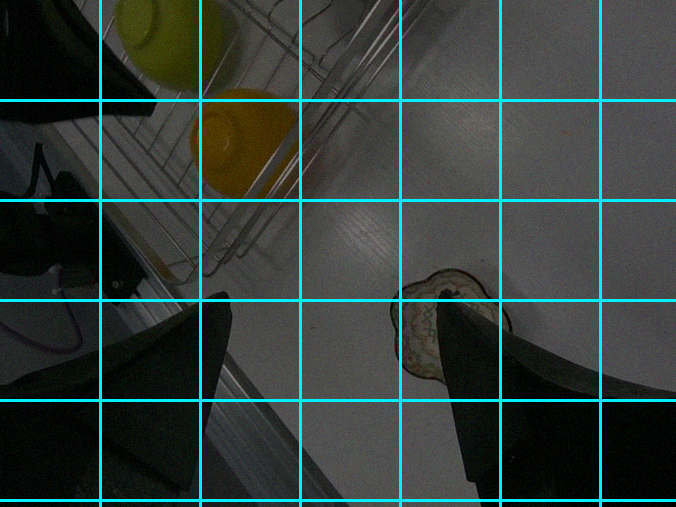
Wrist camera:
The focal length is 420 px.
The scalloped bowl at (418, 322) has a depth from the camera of 38 cm.
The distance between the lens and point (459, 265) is 37 cm.
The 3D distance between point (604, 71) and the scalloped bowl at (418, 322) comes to 25 cm.
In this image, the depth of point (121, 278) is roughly 53 cm.
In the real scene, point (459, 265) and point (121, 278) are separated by 43 cm, point to point.
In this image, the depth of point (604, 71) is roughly 31 cm.
